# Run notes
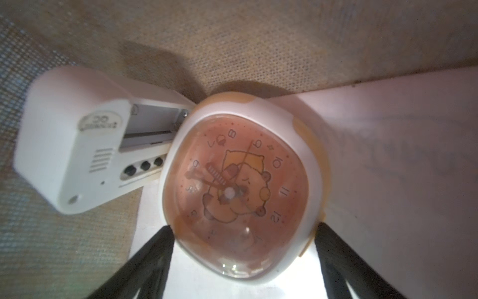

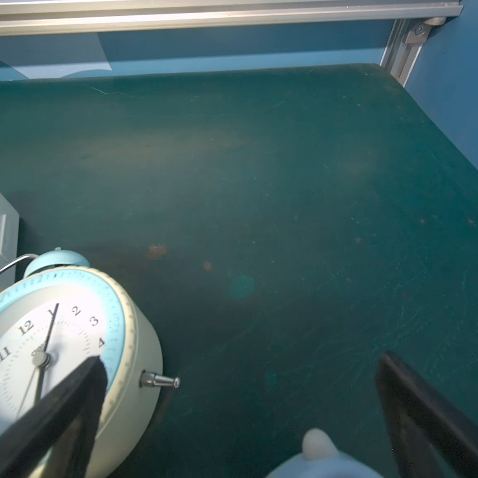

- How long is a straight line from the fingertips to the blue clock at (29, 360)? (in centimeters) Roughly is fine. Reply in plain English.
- Distance from the fingertips to the blue clock at (29, 360): 9 centimeters.
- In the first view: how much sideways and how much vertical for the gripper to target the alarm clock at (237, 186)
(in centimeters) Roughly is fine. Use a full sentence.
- Aligning the claw with the alarm clock at (237, 186) in the gripper's own frame takes 0 centimeters left and 3 centimeters up.
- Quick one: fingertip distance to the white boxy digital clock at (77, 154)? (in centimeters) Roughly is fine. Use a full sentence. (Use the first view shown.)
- The white boxy digital clock at (77, 154) lies roughly 8 centimeters from the fingertips.
